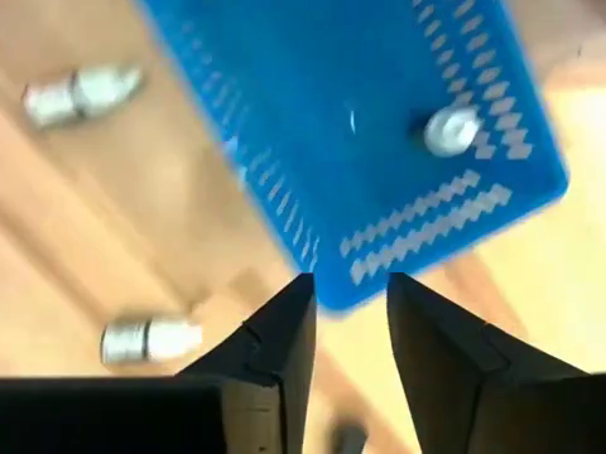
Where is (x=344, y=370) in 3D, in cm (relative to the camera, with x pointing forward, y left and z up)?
(23.4, -2.4, -8.2)

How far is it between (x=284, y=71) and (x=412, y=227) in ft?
0.31

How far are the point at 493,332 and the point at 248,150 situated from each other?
12.5cm

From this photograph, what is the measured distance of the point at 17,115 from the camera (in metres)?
0.20

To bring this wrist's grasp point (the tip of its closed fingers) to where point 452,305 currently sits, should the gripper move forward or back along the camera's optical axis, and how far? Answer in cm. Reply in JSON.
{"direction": "back", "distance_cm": 2.7}

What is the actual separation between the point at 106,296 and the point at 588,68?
0.904 ft

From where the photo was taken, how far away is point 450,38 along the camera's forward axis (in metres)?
0.17

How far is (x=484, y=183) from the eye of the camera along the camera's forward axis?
17.8cm

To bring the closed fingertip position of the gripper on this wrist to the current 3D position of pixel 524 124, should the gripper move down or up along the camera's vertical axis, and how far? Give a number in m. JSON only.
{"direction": "up", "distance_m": 0.059}

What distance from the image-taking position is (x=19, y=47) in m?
0.19

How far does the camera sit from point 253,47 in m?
0.19

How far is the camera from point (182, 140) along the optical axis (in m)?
0.20

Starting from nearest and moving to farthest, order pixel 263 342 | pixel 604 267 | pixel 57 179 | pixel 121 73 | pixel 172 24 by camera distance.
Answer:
pixel 263 342, pixel 172 24, pixel 121 73, pixel 57 179, pixel 604 267

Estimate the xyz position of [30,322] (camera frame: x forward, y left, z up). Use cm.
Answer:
(22.0, 14.2, -5.0)

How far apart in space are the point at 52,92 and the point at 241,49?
0.08 meters

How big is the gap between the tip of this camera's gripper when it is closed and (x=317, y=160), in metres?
0.11

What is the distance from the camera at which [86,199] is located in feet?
0.68

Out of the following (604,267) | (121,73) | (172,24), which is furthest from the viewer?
(604,267)

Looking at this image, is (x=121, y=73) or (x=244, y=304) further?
(x=244, y=304)

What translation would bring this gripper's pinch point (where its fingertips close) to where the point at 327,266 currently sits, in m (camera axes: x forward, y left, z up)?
(0.068, 0.005, 0.001)

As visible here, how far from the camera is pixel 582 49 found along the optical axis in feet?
0.65

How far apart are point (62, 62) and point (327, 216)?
0.14 meters

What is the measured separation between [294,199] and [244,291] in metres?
0.06

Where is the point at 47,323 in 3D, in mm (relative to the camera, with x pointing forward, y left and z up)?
(221, 134, -51)

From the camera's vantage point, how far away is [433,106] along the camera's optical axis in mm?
199

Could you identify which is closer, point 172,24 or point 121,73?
point 172,24

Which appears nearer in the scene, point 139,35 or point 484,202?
point 484,202
